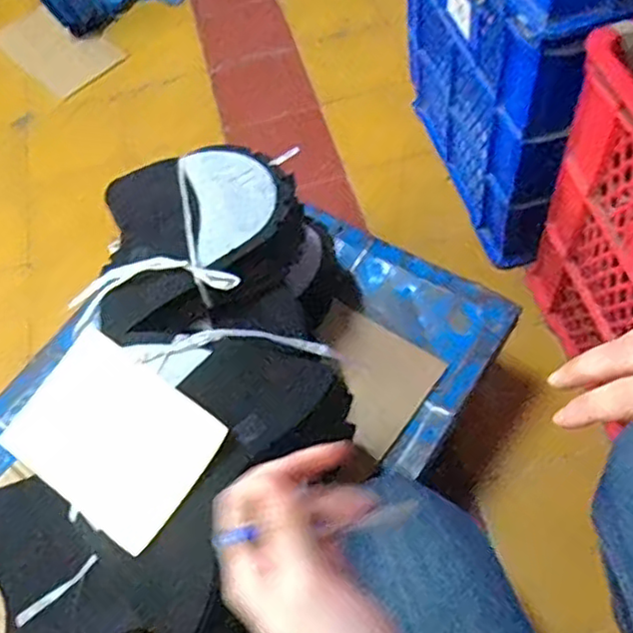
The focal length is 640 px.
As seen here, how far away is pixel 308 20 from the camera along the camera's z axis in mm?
1354

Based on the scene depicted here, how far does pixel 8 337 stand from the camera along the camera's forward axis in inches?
41.04

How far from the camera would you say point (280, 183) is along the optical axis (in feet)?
2.220

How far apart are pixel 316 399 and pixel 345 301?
10.95 inches

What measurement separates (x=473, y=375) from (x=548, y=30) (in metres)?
0.374

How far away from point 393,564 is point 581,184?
1.636 ft

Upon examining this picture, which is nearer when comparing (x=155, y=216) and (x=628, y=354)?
(x=628, y=354)

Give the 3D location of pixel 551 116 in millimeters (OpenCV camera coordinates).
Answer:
(275, -235, 753)

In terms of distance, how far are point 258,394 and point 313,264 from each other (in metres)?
0.218

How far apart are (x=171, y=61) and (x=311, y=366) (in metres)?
1.079

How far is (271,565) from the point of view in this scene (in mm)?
296

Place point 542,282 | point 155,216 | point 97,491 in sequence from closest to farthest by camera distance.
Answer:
point 97,491 → point 155,216 → point 542,282

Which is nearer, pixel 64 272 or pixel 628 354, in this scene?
pixel 628 354

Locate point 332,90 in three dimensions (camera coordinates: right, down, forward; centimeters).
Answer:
(3.3, -44.7, 127.0)

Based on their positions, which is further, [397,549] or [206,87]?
[206,87]

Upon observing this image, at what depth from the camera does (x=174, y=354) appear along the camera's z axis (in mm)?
533

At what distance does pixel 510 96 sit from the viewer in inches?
31.45

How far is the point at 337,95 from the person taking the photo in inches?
49.94

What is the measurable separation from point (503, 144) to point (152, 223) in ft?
1.588

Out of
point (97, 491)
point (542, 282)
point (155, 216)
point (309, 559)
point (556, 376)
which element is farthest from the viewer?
point (542, 282)

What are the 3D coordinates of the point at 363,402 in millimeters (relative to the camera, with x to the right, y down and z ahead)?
(54, 98, 733)

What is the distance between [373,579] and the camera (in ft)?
1.660

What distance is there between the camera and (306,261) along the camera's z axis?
2.287 feet
